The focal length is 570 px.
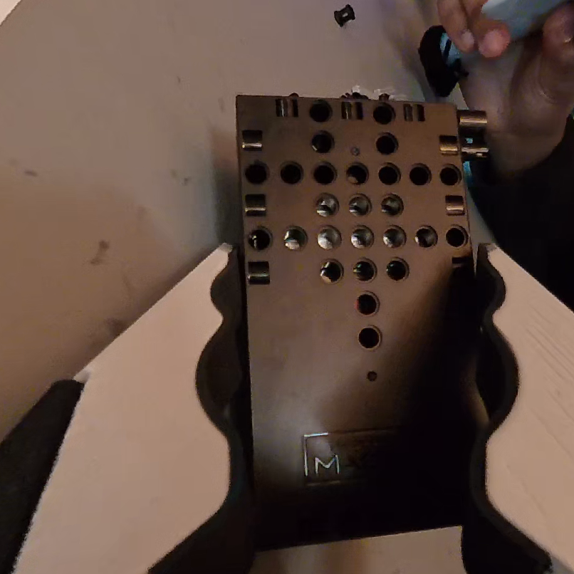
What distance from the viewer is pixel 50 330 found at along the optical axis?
11.8cm

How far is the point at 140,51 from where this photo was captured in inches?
6.35

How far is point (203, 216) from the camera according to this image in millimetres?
163

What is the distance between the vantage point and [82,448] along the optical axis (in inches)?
3.27

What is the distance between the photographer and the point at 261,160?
0.457 feet

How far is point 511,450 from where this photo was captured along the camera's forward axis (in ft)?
0.245

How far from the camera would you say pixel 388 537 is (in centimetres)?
19.2

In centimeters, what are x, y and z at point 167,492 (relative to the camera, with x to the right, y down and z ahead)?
(-1.5, 2.6, 7.5)

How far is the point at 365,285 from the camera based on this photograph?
13.3 centimetres

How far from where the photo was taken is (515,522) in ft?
0.215
